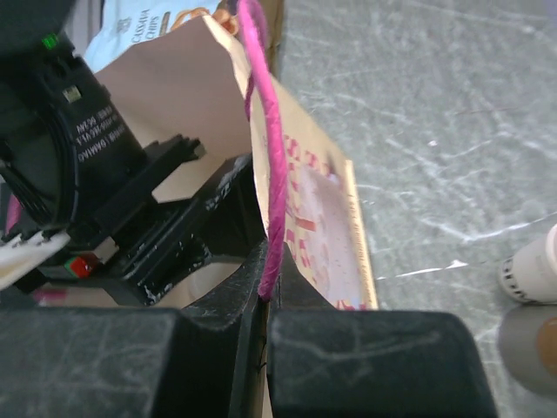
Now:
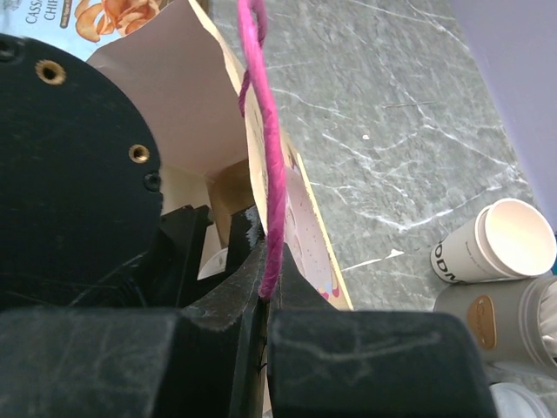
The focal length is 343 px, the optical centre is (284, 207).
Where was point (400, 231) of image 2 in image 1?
[465, 241]
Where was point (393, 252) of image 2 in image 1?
[455, 262]
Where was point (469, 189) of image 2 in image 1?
[551, 202]
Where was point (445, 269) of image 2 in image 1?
[514, 286]
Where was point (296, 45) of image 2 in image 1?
[365, 53]
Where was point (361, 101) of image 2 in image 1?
[430, 107]
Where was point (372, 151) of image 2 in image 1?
[439, 157]
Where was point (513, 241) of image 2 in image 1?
out of view
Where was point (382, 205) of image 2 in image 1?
[446, 213]
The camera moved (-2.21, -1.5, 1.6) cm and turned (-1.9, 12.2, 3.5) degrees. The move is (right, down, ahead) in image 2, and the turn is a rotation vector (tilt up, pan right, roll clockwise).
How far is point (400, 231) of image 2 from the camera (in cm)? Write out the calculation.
In image 1: (465, 241)
Lens distortion: small
Without the rotation = (465, 241) rotated by (1.9, -12.2, -3.5) degrees = (381, 219)
Parallax in x = 381 - 400 = -19 px
Pixels from centre = 381 - 284 = 97 px
Depth = (focal length * move right - pixels from centre * move ahead) / parallax = (343 * (-2.21) - 97 * 1.6) / (-19) = (-758.03 - 155.2) / (-19) = -913.23 / (-19) = 48.1 cm
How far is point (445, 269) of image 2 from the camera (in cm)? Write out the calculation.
In image 1: (514, 286)
Lens distortion: small
Without the rotation = (514, 286) rotated by (1.9, -12.2, -3.5) degrees = (423, 256)
Parallax in x = 423 - 445 = -22 px
Pixels from centre = 423 - 284 = 139 px
Depth = (focal length * move right - pixels from centre * move ahead) / parallax = (343 * (-2.21) - 139 * 1.6) / (-22) = (-758.03 - 222.4) / (-22) = -980.43 / (-22) = 44.6 cm
